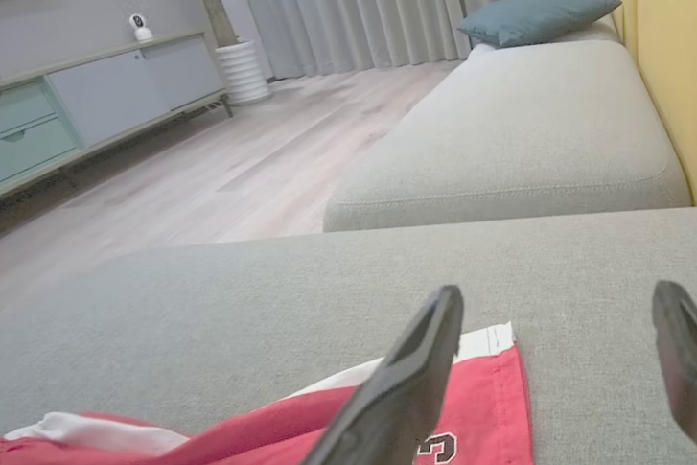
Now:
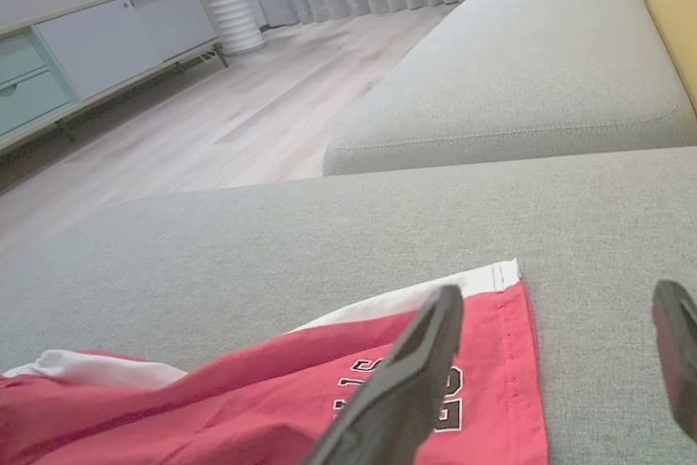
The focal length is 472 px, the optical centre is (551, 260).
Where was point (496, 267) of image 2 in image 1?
[491, 331]
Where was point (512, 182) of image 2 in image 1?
[508, 243]
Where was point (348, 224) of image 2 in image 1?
[348, 284]
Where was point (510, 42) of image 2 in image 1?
[508, 103]
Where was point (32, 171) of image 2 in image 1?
[32, 215]
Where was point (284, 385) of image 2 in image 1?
[281, 451]
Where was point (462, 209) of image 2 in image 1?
[459, 270]
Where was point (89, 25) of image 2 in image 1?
[100, 75]
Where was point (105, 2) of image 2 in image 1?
[118, 54]
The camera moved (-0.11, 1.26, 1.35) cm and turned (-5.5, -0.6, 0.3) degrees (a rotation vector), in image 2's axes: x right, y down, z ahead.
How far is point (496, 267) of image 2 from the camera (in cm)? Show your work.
In image 1: (491, 331)
Lens distortion: small
With the camera's turn undone = (491, 331) rotated by (5.5, 0.6, -0.3) degrees = (497, 285)
Parallax in y = 285 - 267 = 18 px
Pixels from centre = 285 - 260 = 25 px
Depth = (focal length * move down - pixels from centre * move ahead) / parallax = (472 * 1.26 - 25 * 1.35) / 18 = (594.72 - 33.75) / 18 = 560.97 / 18 = 31.2 cm
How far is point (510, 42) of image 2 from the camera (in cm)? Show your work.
In image 1: (508, 103)
Lens distortion: small
With the camera's turn undone = (508, 103) rotated by (5.5, 0.6, -0.3) degrees = (510, 51)
Parallax in y = 51 - 42 = 9 px, too small to triangulate
Depth by eye ≈ 87.2 cm
